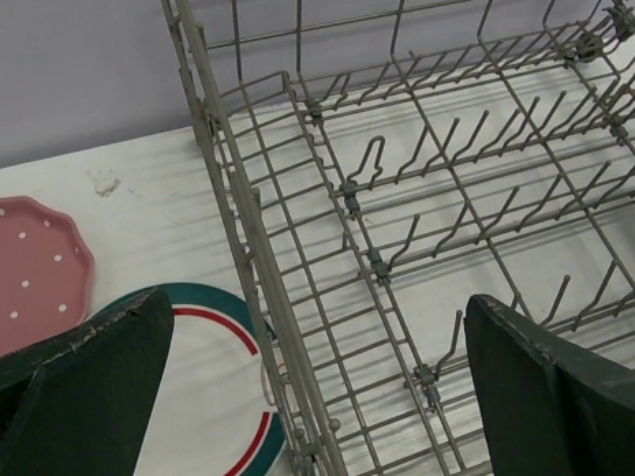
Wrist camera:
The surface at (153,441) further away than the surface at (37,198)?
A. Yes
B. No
B

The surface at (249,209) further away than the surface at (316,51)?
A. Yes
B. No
B

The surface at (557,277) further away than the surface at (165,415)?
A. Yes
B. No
A

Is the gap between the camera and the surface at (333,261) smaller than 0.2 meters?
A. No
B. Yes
A

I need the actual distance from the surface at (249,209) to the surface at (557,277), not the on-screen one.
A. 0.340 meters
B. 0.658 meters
A

